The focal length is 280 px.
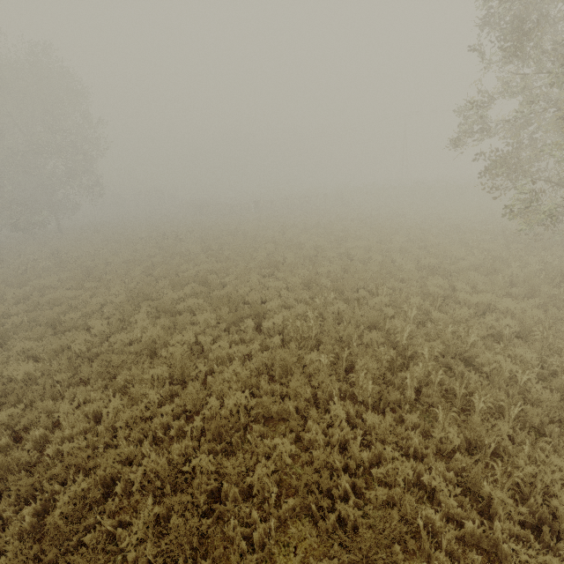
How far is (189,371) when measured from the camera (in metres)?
6.95

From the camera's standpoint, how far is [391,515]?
3.67m

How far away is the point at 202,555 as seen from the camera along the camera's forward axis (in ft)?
12.3

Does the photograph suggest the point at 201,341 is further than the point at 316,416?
Yes

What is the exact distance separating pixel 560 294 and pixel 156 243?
71.3ft

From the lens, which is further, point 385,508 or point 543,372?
point 543,372

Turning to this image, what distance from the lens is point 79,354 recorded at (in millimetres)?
8156

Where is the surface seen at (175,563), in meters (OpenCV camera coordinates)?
(-1.39, 3.69, 3.70)

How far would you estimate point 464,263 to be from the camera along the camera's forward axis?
37.1ft

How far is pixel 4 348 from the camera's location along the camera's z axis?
9148 mm

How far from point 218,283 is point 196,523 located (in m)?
9.72

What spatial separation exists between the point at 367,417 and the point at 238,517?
257cm

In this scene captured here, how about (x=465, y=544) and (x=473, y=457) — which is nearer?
(x=465, y=544)

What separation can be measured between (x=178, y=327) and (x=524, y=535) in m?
8.54

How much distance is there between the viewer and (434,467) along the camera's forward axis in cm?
418

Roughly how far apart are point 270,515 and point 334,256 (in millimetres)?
11852

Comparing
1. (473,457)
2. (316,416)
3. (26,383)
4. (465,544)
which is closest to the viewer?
(465,544)

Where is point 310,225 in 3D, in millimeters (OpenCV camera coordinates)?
(2268, -4501, 22328)

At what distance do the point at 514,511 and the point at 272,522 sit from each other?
3342mm

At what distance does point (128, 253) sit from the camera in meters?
19.5

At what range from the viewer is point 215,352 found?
24.1 feet

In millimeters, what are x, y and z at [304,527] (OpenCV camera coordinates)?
(314, 3434, 3945)

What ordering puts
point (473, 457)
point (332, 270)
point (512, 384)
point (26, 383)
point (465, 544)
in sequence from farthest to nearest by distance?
point (332, 270) > point (26, 383) > point (512, 384) > point (473, 457) > point (465, 544)
